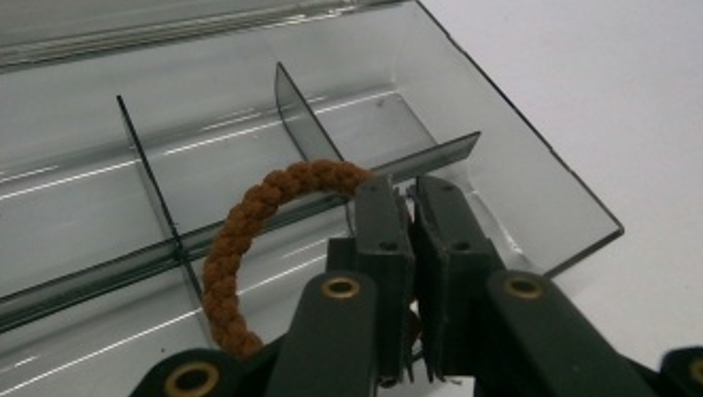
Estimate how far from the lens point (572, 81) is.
roughly 258 mm
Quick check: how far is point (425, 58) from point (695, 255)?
roughly 150 mm
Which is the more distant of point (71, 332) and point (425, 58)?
point (425, 58)
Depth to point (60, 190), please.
roughly 157 mm
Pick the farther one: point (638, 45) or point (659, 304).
point (638, 45)
